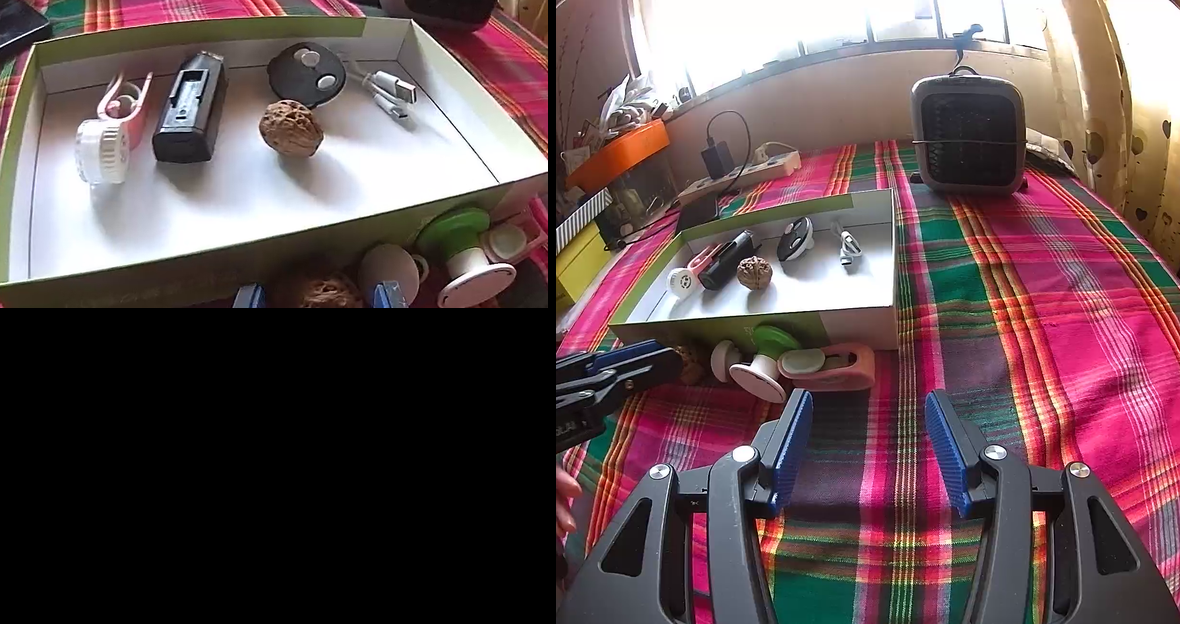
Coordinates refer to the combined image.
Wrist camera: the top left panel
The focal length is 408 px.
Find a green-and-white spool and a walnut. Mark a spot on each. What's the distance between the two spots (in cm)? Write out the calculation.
Green-and-white spool: pixel (464, 247), depth ≈ 15.4 cm
Walnut: pixel (291, 127), depth ≈ 17.7 cm
Gap in the image plane ≈ 8.6 cm
Depth gap = 17.7 − 15.4 = 2.3 cm
Total distance = √(gap in the image plane² + depth gap²) = √(8.6² + 2.3²) = 8.9 cm
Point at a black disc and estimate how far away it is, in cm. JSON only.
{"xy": [306, 69], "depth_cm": 21.7}
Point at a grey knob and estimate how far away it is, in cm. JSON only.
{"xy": [388, 267], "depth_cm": 14.6}
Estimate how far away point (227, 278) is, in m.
0.132
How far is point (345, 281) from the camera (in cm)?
13.2
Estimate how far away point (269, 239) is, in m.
0.124
